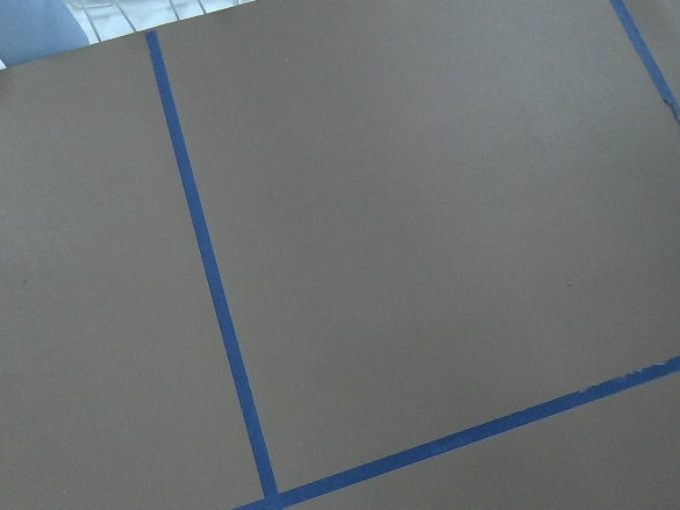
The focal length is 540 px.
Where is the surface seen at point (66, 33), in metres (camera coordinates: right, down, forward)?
(-0.241, -0.196, 0.485)

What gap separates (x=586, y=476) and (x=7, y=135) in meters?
0.520

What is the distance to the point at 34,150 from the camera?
1.463 feet

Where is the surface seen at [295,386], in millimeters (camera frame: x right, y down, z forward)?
(-32, 96, 394)

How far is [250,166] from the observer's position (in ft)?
1.444

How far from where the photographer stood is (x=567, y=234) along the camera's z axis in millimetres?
421

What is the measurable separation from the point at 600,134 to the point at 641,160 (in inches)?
1.53

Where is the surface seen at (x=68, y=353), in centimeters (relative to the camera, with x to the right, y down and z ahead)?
(-20.1, 7.3, 40.2)

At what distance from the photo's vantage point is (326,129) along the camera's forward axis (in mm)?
448

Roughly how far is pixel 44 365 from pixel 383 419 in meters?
0.251

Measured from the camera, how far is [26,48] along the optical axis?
0.469m

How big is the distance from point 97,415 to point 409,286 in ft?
0.810

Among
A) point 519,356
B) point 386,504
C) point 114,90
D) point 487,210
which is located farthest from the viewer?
point 114,90

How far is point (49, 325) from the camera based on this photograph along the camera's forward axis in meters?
0.408

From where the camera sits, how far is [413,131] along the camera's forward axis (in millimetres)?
446

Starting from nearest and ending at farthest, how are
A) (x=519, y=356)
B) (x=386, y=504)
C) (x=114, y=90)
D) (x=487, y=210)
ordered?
(x=386, y=504) → (x=519, y=356) → (x=487, y=210) → (x=114, y=90)

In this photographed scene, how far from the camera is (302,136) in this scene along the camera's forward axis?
0.446m

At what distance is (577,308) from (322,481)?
8.94 inches

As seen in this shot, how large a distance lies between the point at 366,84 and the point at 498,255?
0.180m

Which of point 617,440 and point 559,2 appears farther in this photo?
point 559,2

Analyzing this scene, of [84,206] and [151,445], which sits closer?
[151,445]

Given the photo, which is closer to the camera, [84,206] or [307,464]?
[307,464]

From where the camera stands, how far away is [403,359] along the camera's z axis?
0.397 m
